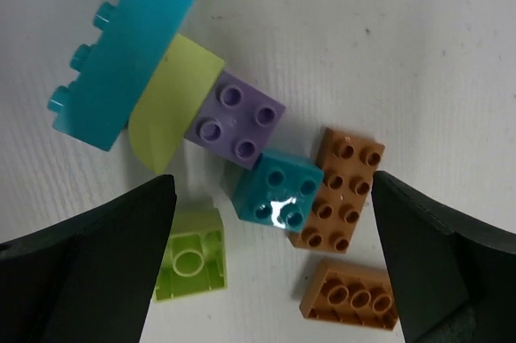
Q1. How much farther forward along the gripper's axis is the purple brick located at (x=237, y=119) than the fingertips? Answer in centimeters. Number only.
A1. 1.5

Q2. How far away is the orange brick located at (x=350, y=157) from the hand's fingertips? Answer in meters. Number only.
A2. 0.044

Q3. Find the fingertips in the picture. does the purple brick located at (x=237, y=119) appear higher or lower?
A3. higher

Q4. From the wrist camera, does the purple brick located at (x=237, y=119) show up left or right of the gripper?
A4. left

